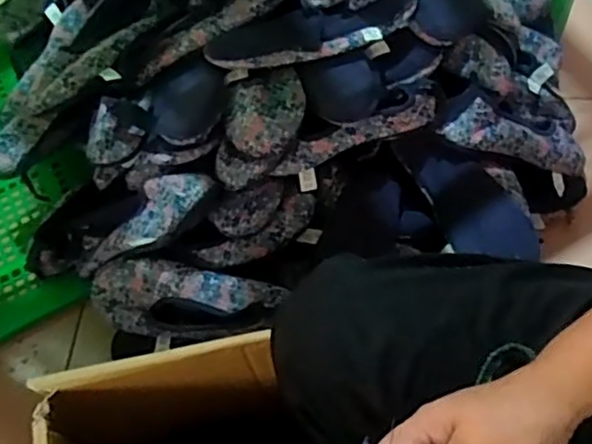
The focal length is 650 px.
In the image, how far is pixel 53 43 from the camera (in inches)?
38.37

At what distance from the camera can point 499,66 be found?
795 mm

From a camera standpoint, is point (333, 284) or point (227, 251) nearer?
point (333, 284)

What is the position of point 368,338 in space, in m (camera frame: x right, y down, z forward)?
(0.054, 0.085, 0.483)

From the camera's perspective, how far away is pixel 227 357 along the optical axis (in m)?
0.62

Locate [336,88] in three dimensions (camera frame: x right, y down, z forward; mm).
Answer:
(48, -161, 775)

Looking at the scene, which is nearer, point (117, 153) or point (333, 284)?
point (333, 284)

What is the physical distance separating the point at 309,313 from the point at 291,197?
1.101 feet

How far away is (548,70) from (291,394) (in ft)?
2.06

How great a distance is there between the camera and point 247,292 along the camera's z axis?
80.9cm

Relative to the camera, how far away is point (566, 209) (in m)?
0.89

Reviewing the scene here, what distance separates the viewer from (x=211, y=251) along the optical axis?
843 mm

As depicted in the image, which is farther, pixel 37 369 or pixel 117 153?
pixel 37 369

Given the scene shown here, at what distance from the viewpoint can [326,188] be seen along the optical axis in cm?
83.9

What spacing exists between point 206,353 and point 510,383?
0.31 m

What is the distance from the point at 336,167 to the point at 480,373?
423mm

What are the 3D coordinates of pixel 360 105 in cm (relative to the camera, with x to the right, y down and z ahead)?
(7.8, -13.9, 77.1)

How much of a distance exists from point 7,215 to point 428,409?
32.61 inches

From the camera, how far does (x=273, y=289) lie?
0.81m

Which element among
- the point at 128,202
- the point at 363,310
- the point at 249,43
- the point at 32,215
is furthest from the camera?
the point at 32,215

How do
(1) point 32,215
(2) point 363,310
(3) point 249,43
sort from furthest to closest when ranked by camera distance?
1. (1) point 32,215
2. (3) point 249,43
3. (2) point 363,310

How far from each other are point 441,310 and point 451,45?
43.0 centimetres

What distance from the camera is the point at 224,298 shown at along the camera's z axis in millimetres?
812
